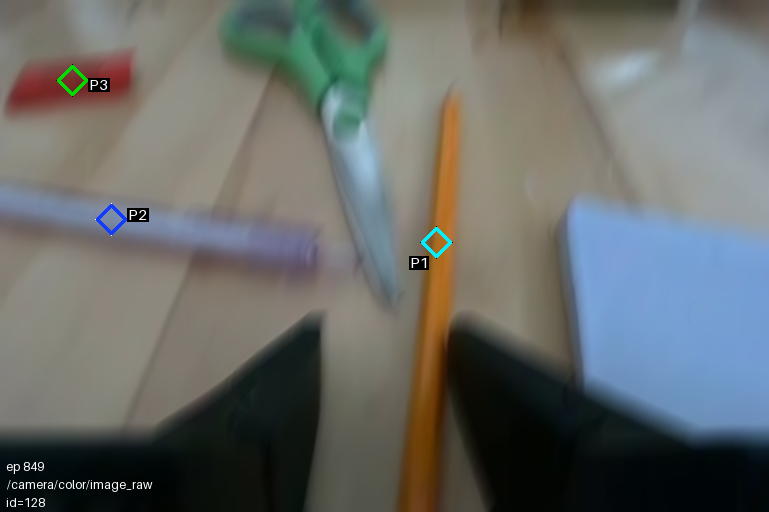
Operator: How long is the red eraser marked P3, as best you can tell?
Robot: approximately 4.9 centimetres
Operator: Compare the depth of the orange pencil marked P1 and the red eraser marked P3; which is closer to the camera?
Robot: the orange pencil
